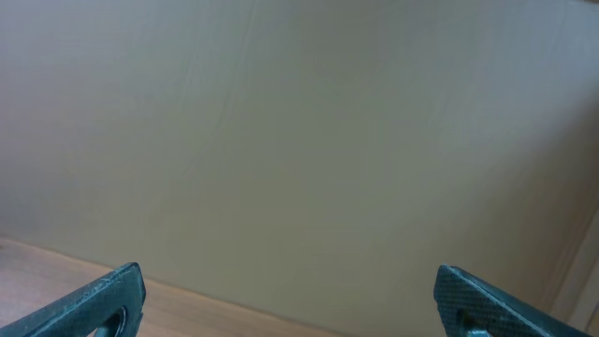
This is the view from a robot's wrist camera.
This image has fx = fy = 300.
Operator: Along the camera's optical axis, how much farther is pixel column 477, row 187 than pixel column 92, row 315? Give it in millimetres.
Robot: Around 516 millimeters, I think.
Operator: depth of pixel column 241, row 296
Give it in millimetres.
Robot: It's about 638 millimeters away.
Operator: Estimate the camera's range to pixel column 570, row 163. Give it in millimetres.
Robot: Pixel column 570, row 163 sits about 568 millimeters away.
